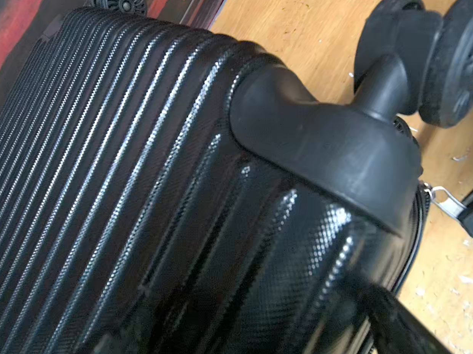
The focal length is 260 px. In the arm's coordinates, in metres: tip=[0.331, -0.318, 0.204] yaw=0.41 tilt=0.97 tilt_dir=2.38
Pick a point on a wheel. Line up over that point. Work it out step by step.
Wheel: pixel (463, 57)
Going straight down, the gripper lands at: (249, 295)
Gap right in the image: about 0.079 m
Gap up in the image: about 0.064 m
Image right, in the arm's axes = (cos(yaw), sin(yaw)) = (cos(0.41), sin(0.41)) = (0.917, 0.399)
Image up, in the arm's axes = (-sin(yaw), cos(yaw)) = (-0.399, 0.917)
Move = gap right * image right + gap up * image up = 0.079 * (0.917, 0.399) + 0.064 * (-0.399, 0.917) = (0.047, 0.090) m
New position = tip + move = (0.331, -0.318) + (0.047, 0.090) = (0.378, -0.228) m
Length of the move = sqrt(0.047^2 + 0.090^2) = 0.102 m
Lined up to begin with (within 0.02 m)? 0.102 >= 0.02, so no
